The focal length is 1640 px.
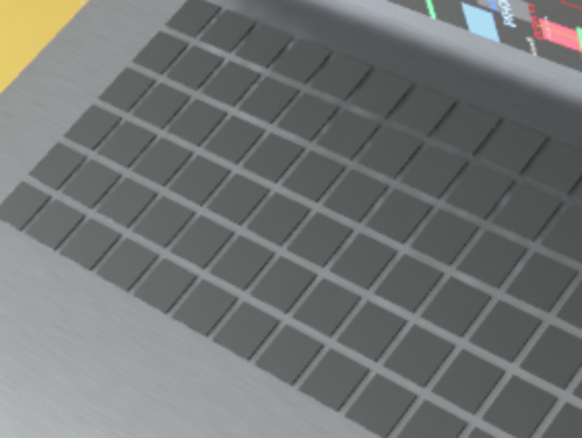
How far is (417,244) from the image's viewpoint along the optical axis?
51.0cm

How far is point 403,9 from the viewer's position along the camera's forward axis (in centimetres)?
56.6

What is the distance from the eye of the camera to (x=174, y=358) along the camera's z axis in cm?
52.1

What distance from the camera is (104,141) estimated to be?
59.1 centimetres

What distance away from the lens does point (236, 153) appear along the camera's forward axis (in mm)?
562

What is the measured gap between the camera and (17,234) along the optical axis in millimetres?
580
